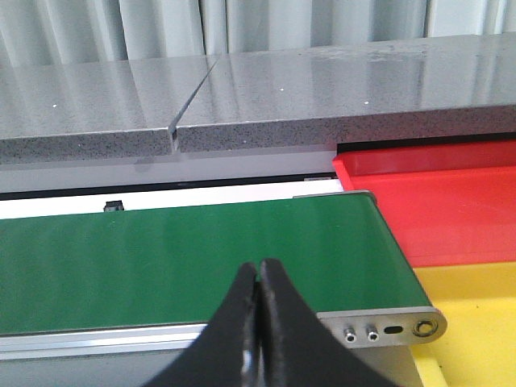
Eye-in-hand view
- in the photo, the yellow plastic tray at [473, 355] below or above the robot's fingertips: below
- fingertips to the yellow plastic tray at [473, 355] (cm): right by 15, down by 15, forward by 13
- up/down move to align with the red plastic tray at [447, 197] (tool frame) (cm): down by 12
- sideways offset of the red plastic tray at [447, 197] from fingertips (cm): right by 23
